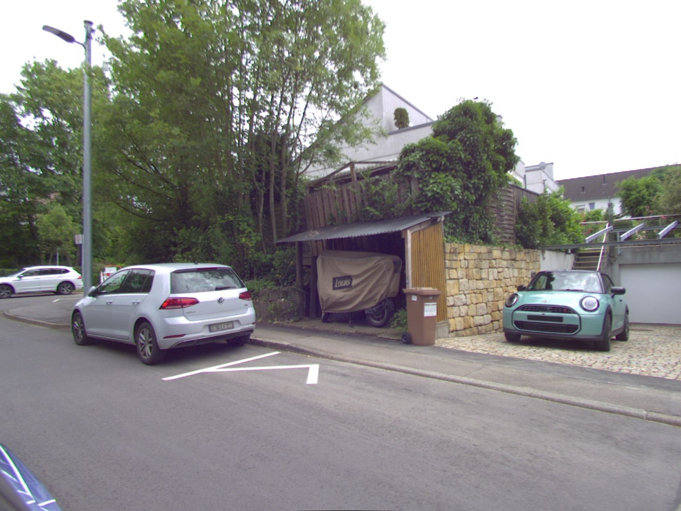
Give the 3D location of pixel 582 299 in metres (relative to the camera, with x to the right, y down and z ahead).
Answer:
(3.96, 0.69, 6.85)

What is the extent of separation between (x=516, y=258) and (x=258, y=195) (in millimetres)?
7466

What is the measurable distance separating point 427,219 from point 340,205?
2.41m

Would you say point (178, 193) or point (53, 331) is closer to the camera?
point (53, 331)

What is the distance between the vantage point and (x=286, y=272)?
11.1 metres

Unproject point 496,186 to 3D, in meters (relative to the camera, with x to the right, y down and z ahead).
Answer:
(3.58, -1.53, 9.62)

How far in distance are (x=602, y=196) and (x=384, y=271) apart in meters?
48.1

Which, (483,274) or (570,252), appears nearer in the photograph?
(483,274)

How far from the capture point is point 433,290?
6.80 m

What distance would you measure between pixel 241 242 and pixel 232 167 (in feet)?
7.67

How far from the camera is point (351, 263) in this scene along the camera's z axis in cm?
842

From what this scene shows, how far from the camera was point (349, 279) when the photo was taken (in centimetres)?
848

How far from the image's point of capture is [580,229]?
15.6 m

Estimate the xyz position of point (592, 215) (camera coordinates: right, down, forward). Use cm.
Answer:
(1201, -186, 2000)

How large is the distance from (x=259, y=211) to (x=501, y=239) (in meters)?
6.64

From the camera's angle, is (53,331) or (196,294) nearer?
(196,294)

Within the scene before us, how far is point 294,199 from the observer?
10837 mm

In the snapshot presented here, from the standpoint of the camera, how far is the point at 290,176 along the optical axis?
1161 centimetres

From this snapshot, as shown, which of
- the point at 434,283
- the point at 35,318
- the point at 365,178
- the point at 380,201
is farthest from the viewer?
the point at 35,318

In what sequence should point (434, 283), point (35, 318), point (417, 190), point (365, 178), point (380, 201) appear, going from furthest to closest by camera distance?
1. point (35, 318)
2. point (365, 178)
3. point (380, 201)
4. point (417, 190)
5. point (434, 283)

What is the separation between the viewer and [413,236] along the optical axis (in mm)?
9137

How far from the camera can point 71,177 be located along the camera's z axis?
34.1m

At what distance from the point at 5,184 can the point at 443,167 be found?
36.2 m
